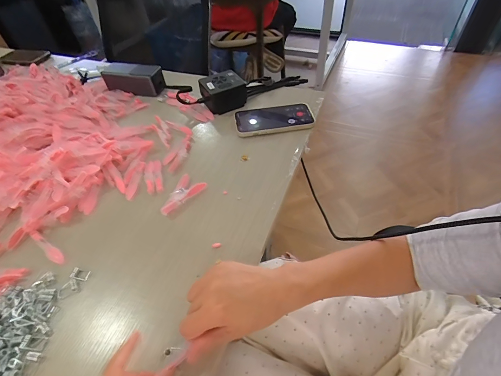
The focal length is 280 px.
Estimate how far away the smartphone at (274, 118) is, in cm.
53.7
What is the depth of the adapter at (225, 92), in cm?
57.7
